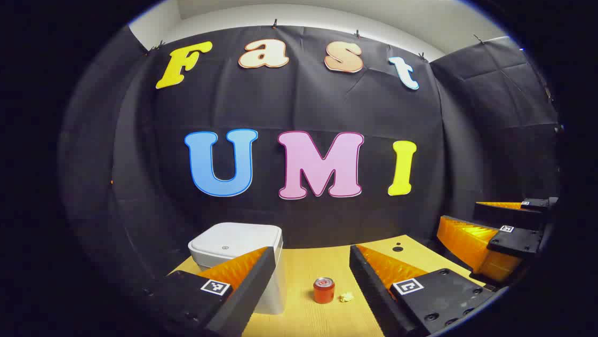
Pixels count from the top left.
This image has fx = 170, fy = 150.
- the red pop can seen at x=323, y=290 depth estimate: 384 millimeters
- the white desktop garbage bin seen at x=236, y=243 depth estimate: 354 millimeters
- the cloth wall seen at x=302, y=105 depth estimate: 667 millimeters
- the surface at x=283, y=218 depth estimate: 731 millimeters
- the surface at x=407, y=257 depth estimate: 573 millimeters
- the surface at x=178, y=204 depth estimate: 687 millimeters
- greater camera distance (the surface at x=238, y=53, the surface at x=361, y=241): the surface at x=361, y=241
